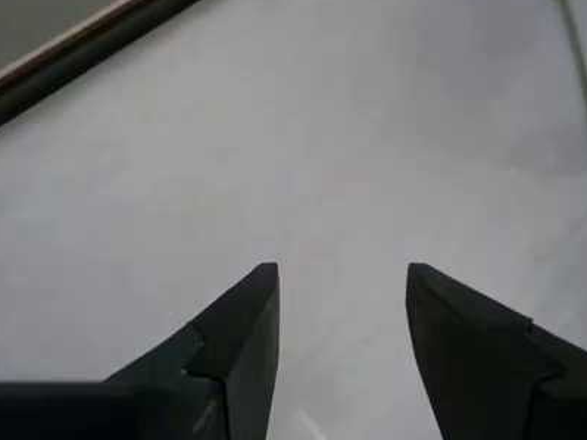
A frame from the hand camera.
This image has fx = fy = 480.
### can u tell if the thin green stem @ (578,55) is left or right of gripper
Right

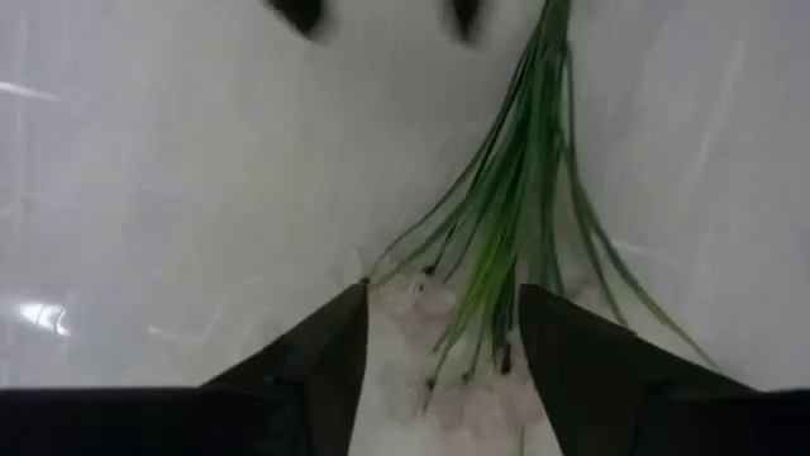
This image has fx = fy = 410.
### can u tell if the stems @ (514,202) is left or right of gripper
Right

